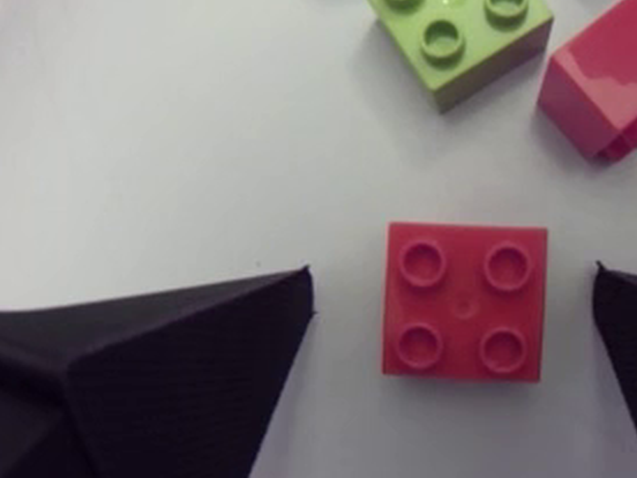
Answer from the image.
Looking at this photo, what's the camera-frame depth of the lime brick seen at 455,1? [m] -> ~0.100 metres.
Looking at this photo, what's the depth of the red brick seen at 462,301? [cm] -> ~9.9 centimetres.
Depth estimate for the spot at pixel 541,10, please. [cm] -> ~9.4 centimetres.
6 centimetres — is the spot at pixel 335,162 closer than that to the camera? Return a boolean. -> False
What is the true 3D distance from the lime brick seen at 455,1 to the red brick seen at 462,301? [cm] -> ~6.3 centimetres.
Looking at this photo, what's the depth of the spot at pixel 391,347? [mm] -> ~103 millimetres.
